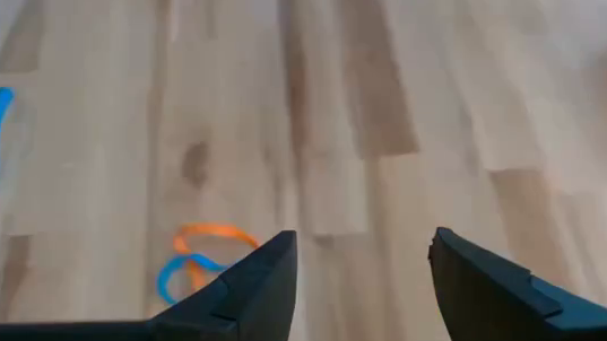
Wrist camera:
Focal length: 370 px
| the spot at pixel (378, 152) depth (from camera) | 249 mm |
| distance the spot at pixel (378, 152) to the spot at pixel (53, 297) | 215 mm |
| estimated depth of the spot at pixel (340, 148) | 252 mm |
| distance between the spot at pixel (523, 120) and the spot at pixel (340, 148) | 136 mm |
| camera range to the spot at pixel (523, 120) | 255 mm |
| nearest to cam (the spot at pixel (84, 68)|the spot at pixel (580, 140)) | the spot at pixel (580, 140) |
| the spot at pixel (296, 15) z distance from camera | 303 mm |
